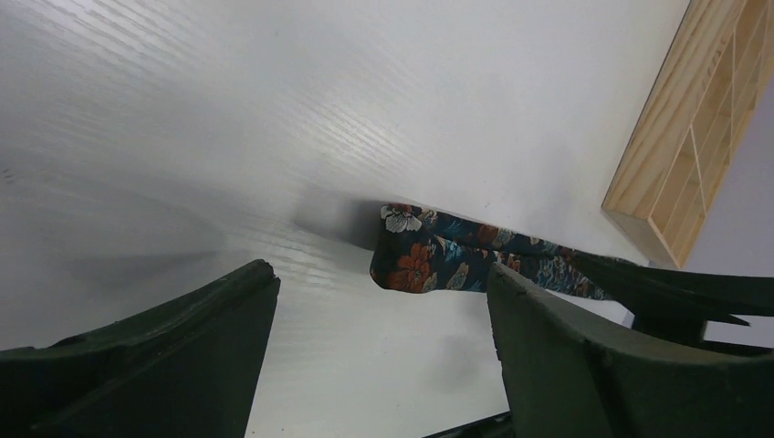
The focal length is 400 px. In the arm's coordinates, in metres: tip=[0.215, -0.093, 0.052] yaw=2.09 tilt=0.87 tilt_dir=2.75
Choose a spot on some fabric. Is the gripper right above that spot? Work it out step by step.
Fabric: pixel (439, 250)
Going straight down, the gripper lands at: (313, 230)
Error right in the picture ≈ 0.057 m
Error up in the picture ≈ -0.020 m
Picture right, in the arm's axes = (cos(yaw), sin(yaw)) = (cos(2.09), sin(2.09)) = (-0.496, 0.868)
Picture up, in the arm's axes = (-sin(yaw), cos(yaw)) = (-0.868, -0.496)
Move = error right × picture right + error up × picture up = 0.057 × (-0.496, 0.868) + (-0.020) × (-0.868, -0.496) = (-0.011, 0.059) m
New position = tip + move = (0.215, -0.093) + (-0.011, 0.059) = (0.204, -0.034) m
Length of the move = √((-0.011)² + 0.059²) = 0.060 m
Lined up (within 0.02 m)? 0.060 ≥ 0.02, so no
